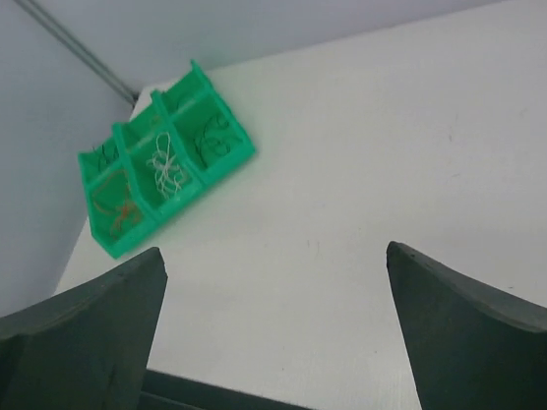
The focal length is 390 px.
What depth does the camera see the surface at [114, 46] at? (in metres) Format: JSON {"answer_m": 0.972}
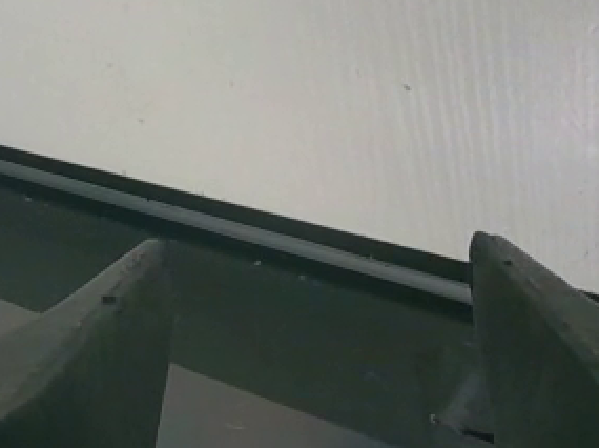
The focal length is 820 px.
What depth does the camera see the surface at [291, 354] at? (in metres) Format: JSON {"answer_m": 0.438}
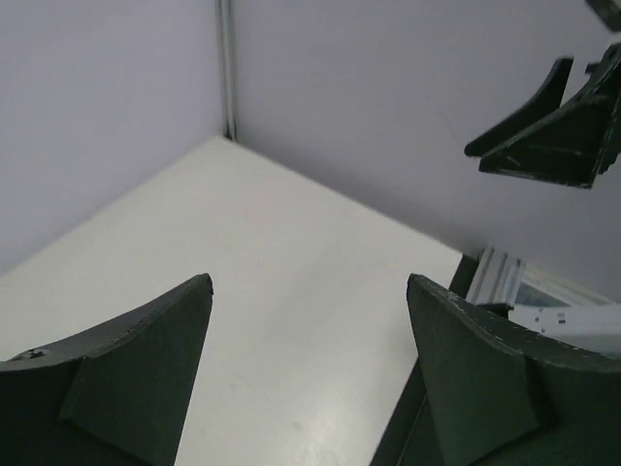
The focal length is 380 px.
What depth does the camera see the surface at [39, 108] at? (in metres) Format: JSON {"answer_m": 0.607}
